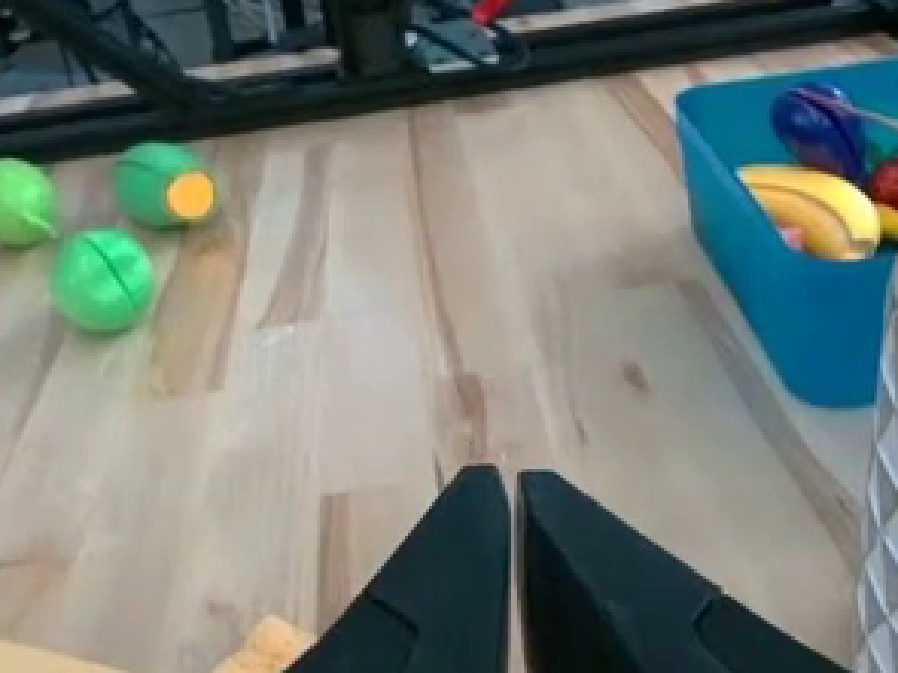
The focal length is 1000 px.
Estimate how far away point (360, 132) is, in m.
0.70
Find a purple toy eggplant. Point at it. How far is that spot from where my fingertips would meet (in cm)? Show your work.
Where the fingertips would meet: pixel (535, 508), depth ≈ 10.9 cm
Purple toy eggplant: pixel (820, 132), depth ≈ 46.1 cm
Forward = object depth - fingertip depth = 46.1 - 10.9 = 35.2 cm
Right of the fingertips ≈ 16.8 cm
Down from the fingertips ≈ -11.5 cm
Straight-line distance = √(forward² + right² + down²) = √(35.2² + 16.8² + (-11.5)²) = 40.7 cm
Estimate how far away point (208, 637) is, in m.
0.31
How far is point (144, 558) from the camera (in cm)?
34.8
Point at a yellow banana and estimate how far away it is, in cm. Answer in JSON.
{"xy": [814, 202], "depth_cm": 44.2}
